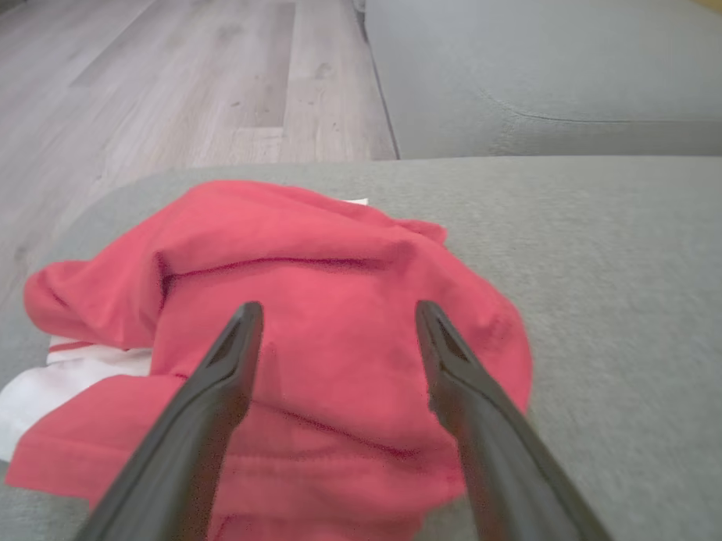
- less depth (the crumpled red fabric garment @ [323, 252] vs the point at [709, 250]): the crumpled red fabric garment @ [323, 252]
- the point at [124, 314] z-depth: 13.5 cm
- farther item, the point at [304, 347] vs the point at [98, 121]: the point at [98, 121]
